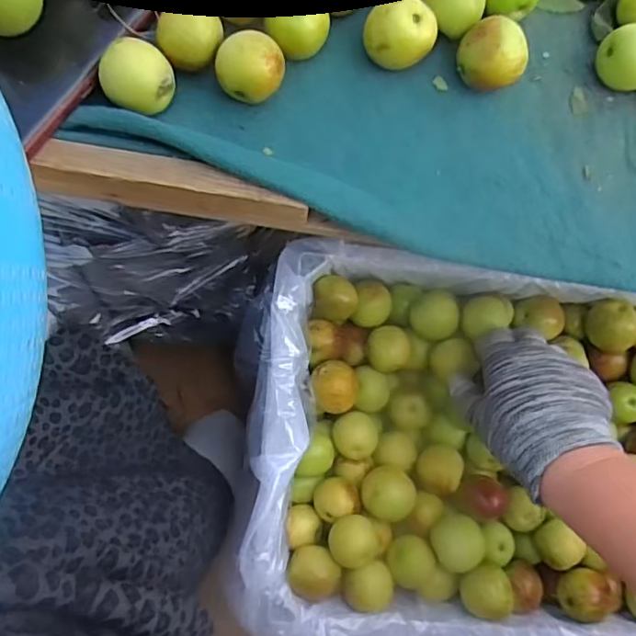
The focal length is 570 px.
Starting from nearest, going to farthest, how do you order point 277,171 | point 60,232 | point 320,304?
1. point 277,171
2. point 60,232
3. point 320,304

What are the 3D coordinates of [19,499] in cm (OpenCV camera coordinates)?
(-14.4, 8.7, 27.7)

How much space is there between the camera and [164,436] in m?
0.46

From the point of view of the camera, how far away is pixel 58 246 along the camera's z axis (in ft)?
1.29

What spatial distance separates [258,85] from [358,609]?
351 mm

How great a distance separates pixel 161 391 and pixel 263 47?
371mm

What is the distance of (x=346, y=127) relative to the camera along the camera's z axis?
320 millimetres

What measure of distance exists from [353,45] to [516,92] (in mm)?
98

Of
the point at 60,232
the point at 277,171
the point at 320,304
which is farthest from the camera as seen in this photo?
the point at 320,304

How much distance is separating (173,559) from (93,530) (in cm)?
6.1

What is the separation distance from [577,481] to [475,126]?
0.677 feet

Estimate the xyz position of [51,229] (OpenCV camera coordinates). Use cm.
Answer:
(-18.0, -6.0, 38.8)

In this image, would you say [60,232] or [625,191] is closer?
[625,191]

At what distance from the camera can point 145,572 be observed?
28.8cm

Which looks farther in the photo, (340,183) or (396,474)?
(396,474)

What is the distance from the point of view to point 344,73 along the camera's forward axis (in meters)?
0.32

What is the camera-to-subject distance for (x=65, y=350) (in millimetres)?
407

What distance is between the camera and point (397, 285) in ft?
1.58

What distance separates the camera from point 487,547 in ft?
1.45

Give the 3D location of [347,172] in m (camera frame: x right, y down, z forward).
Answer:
(0.016, -0.079, 0.312)

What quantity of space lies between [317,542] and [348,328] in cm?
16.8

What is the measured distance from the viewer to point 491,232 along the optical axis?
317 mm

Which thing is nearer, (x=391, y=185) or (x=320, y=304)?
(x=391, y=185)
